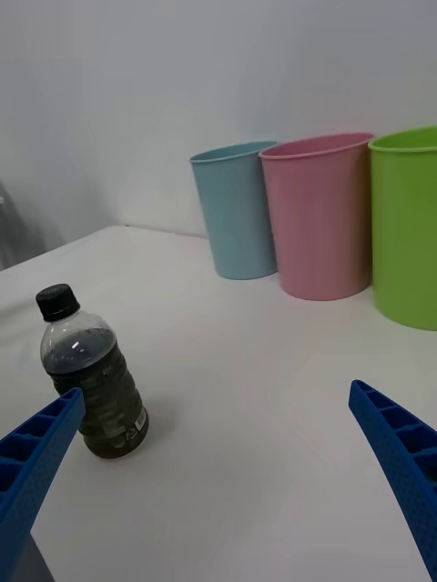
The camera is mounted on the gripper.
**How far back from the lens is the bottle at (91, 375)?**
roughly 31.5 cm

**how far is the point at (145, 214) from the point at (68, 110) in real life**
roughly 39.9 cm

**What's the distance from my viewpoint to the point at (68, 110)?**
roughly 107.6 cm

